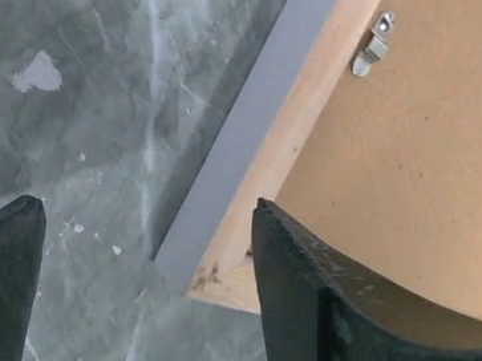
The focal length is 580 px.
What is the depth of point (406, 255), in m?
0.231
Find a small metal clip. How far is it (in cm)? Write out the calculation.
Location: (375, 51)
Opposite edges: (359, 75), (393, 14)
Span in pixels = sqrt((393 - 359)^2 + (75 - 14)^2) = 70 px
Physical span ≈ 2.3 cm
Distance from the camera = focal length * physical span / span in pixels = 580 * 2.3 / 70 = 19.1 cm
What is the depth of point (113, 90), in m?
0.161
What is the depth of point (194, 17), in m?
0.165
